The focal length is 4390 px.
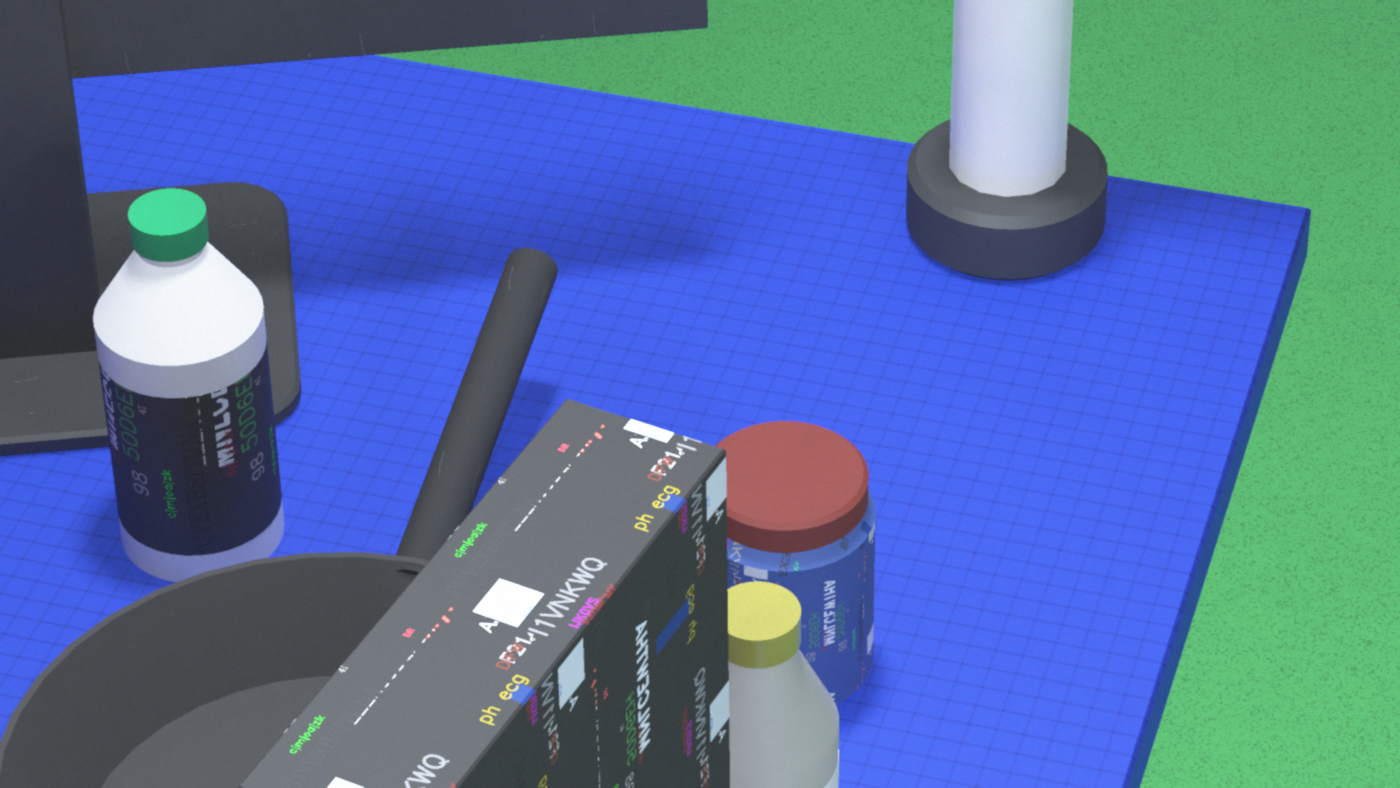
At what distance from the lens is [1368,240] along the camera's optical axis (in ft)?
9.815

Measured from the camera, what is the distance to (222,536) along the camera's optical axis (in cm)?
175.5

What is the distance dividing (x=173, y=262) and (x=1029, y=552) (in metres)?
0.365

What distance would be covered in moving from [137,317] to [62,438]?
0.481 ft

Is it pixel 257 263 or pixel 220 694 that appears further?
pixel 257 263

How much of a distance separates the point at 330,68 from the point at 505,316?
298 millimetres

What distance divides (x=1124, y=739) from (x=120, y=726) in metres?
0.386

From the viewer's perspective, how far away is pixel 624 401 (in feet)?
6.080

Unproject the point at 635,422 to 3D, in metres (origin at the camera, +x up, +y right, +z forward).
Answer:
(-0.009, -0.020, 1.370)

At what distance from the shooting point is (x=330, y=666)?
1718 mm

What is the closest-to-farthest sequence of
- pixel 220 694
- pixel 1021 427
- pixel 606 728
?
pixel 606 728, pixel 220 694, pixel 1021 427

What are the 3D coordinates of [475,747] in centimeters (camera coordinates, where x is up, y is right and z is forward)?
(-10.1, -6.4, 125.8)

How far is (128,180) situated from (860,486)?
1.553 ft

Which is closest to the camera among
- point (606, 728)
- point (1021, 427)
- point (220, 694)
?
point (606, 728)

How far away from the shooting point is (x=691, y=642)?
4.533 ft

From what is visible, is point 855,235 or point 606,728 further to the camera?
point 855,235

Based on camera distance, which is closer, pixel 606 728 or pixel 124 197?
pixel 606 728

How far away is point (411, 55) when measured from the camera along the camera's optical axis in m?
3.177

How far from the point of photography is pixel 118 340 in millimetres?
1702

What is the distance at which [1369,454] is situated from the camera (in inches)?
110.90

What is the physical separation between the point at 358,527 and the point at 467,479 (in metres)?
0.075

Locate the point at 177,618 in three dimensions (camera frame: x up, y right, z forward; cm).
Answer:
(-8.7, -20.2, 169.9)

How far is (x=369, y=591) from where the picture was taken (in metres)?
1.712
